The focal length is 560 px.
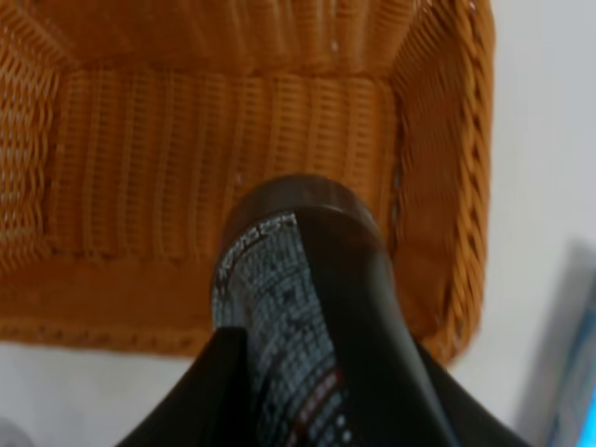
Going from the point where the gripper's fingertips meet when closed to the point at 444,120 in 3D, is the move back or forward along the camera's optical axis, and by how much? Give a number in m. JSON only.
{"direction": "forward", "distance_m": 0.145}

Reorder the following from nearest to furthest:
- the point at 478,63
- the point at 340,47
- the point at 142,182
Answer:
the point at 478,63
the point at 340,47
the point at 142,182

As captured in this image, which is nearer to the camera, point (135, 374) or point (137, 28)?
point (137, 28)

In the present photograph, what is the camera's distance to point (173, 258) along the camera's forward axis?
1.107 feet

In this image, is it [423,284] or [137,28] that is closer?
[423,284]

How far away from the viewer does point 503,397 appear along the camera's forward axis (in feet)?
1.033

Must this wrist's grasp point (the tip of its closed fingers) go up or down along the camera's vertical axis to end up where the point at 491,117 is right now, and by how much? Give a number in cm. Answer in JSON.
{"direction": "up", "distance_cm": 7.9}

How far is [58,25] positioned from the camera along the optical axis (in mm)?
320

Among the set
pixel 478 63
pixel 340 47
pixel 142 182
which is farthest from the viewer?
pixel 142 182

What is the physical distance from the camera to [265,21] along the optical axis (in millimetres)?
300

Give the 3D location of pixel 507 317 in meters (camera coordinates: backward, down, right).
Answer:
(-0.316, 0.050, 0.118)

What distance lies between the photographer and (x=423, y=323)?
9.83 inches

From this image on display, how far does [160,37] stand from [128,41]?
0.071 feet

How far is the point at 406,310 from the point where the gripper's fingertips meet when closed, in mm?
159

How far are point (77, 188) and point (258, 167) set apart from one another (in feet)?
0.375

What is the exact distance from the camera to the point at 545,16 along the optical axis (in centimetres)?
32.0

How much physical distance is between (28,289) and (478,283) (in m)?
0.233

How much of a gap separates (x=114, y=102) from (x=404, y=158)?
0.180 meters

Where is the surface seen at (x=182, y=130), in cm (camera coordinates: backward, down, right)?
(-33.9, -5.8, -6.8)

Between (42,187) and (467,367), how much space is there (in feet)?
0.900

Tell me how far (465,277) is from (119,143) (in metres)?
0.221

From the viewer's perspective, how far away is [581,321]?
306 mm

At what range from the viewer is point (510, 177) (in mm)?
319

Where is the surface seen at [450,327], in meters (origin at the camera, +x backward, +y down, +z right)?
(-0.236, 0.042, 0.065)

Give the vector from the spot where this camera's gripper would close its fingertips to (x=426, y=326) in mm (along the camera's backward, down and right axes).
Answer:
(-126, 13, 52)

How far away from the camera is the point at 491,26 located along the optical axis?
249 millimetres
